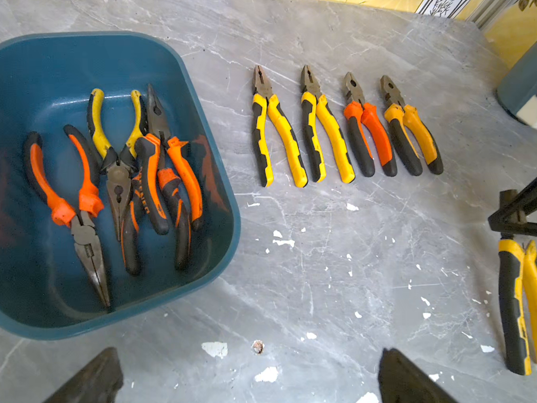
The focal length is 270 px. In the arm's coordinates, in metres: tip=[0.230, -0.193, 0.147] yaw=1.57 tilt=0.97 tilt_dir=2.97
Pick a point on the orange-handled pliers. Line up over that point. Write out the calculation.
Orange-handled pliers: pixel (66, 217)
Where the gripper would land: (207, 361)
Error right in the picture ≈ -0.124 m
Error up in the picture ≈ 0.099 m
Picture right, in the arm's axes = (cos(yaw), sin(yaw)) = (cos(1.57), sin(1.57)) = (0.001, 1.000)
Picture up, in the arm's axes = (-sin(yaw), cos(yaw)) = (-1.000, 0.001)
Move = error right × picture right + error up × picture up = -0.124 × (0.001, 1.000) + 0.099 × (-1.000, 0.001) = (-0.099, -0.124) m
New position = tip + move = (0.230, -0.193) + (-0.099, -0.124) = (0.131, -0.317) m
Length of the move = √((-0.099)² + (-0.124)²) = 0.159 m
Lined up before the move (within 0.02 m)? 0.159 ≥ 0.02, so no
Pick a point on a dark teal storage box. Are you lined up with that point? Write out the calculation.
Dark teal storage box: pixel (37, 75)
Where the gripper would land: (207, 361)
Error right in the picture ≈ -0.177 m
Error up in the picture ≈ 0.222 m
Picture right, in the arm's axes = (cos(yaw), sin(yaw)) = (cos(1.57), sin(1.57)) = (0.001, 1.000)
Picture up, in the arm's axes = (-sin(yaw), cos(yaw)) = (-1.000, 0.001)
Move = error right × picture right + error up × picture up = -0.177 × (0.001, 1.000) + 0.222 × (-1.000, 0.001) = (-0.222, -0.177) m
New position = tip + move = (0.230, -0.193) + (-0.222, -0.177) = (0.008, -0.370) m
Length of the move = √((-0.222)² + (-0.177)²) = 0.284 m
Lined up (within 0.02 m)? 0.284 ≥ 0.02, so no
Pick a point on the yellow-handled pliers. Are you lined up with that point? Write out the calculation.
Yellow-handled pliers: pixel (401, 115)
Where the gripper would land: (207, 361)
Error right in the picture ≈ 0.250 m
Error up in the picture ≈ 0.283 m
Picture right, in the arm's axes = (cos(yaw), sin(yaw)) = (cos(1.57), sin(1.57)) = (0.001, 1.000)
Picture up, in the arm's axes = (-sin(yaw), cos(yaw)) = (-1.000, 0.001)
Move = error right × picture right + error up × picture up = 0.250 × (0.001, 1.000) + 0.283 × (-1.000, 0.001) = (-0.283, 0.250) m
New position = tip + move = (0.230, -0.193) + (-0.283, 0.250) = (-0.053, 0.057) m
Length of the move = √((-0.283)² + 0.250²) = 0.378 m
Lined up (within 0.02 m)? 0.378 ≥ 0.02, so no
